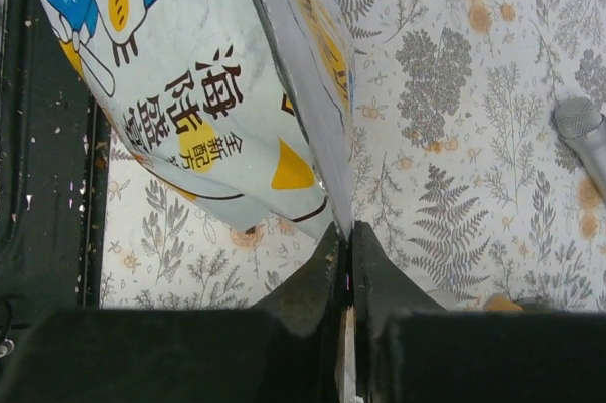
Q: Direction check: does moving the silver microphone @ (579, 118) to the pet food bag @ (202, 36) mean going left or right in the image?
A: left
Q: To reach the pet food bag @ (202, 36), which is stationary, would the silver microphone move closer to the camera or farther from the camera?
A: closer
